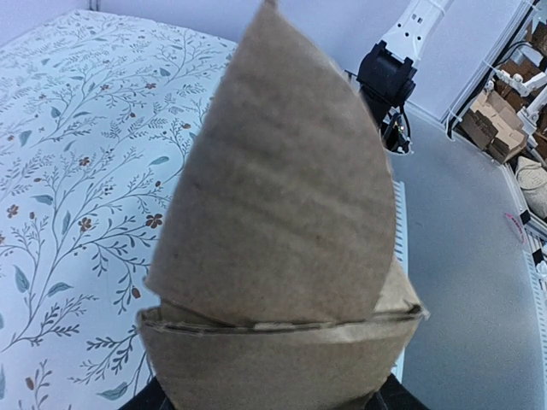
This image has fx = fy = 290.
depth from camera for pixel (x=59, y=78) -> approximately 371 mm
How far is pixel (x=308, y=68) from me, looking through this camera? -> approximately 43 mm
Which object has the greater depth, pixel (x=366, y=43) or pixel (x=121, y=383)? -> pixel (x=366, y=43)
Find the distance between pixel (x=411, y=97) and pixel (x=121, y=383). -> approximately 749 mm
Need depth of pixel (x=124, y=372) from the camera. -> approximately 186 mm
